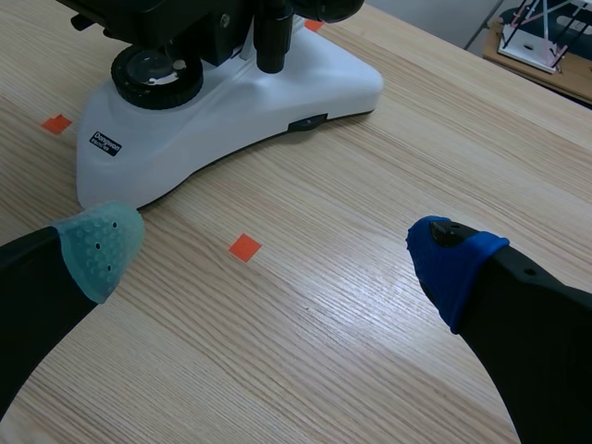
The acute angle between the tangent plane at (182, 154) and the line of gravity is 6 degrees.
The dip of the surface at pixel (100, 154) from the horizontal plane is 22 degrees.
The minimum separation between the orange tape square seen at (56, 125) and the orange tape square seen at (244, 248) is 8 inches.
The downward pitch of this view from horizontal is 61 degrees.
